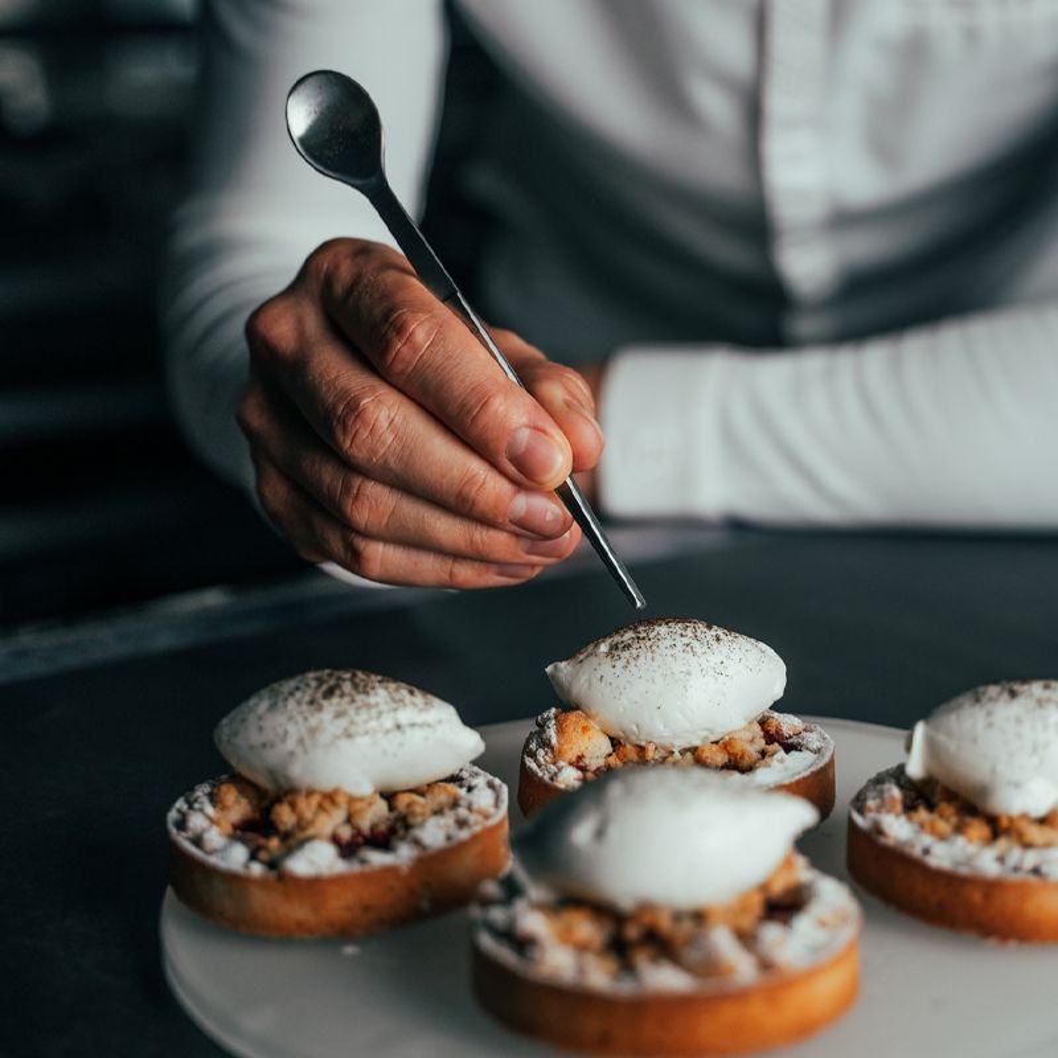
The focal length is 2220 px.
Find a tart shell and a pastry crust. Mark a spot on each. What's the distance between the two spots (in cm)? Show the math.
Tart shell: at (668, 1011), depth ≈ 44.7 cm
Pastry crust: at (341, 889), depth ≈ 49.6 cm
Gap in the image plane ≈ 7.2 cm
Depth gap = 49.6 - 44.7 = 4.9 cm
Straight-line distance = √(gap in the image plane² + depth gap²) = √(7.2² + 4.9²) = 8.7 cm
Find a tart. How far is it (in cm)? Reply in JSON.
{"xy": [339, 811], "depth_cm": 50.9}
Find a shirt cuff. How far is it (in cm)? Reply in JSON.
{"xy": [661, 434], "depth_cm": 85.3}
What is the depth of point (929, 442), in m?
0.837
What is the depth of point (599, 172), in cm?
94.6
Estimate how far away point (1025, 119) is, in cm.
86.3
